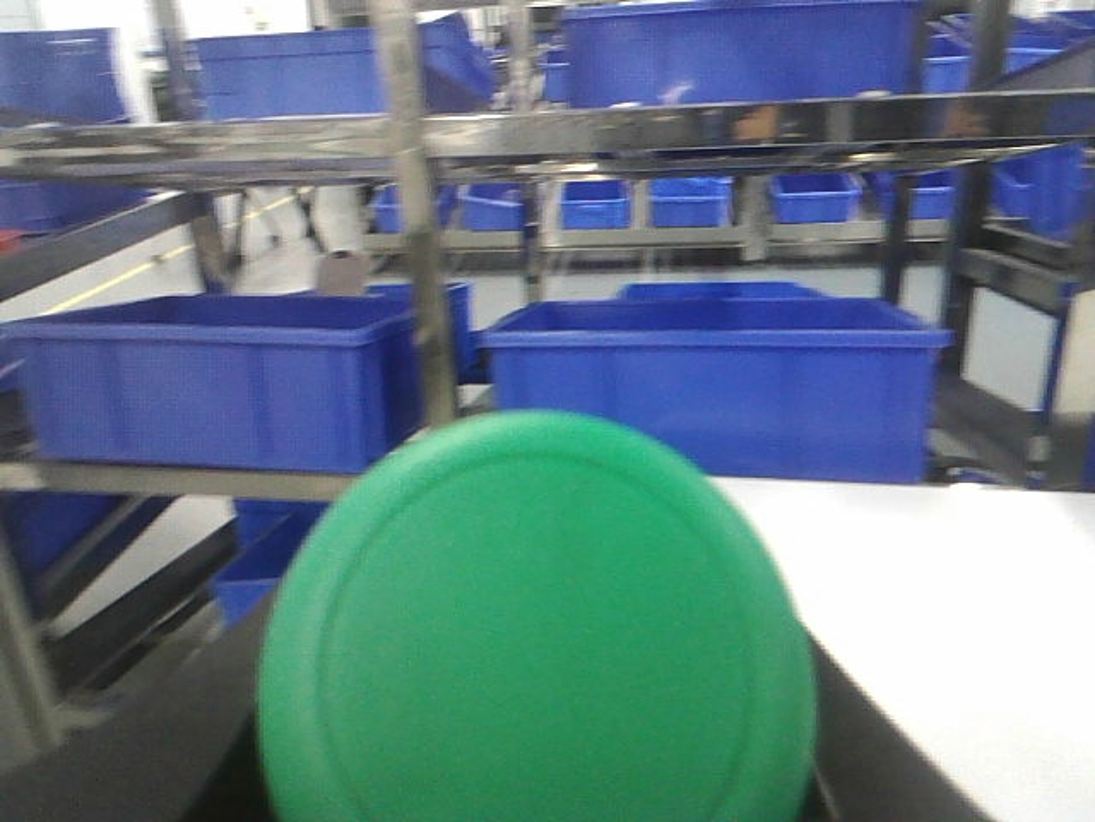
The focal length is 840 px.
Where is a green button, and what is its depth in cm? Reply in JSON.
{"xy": [538, 629], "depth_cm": 6.7}
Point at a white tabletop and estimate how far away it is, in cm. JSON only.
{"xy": [958, 600], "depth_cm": 65.0}
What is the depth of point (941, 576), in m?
0.680
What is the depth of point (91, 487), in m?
1.072
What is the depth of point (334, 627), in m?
0.067
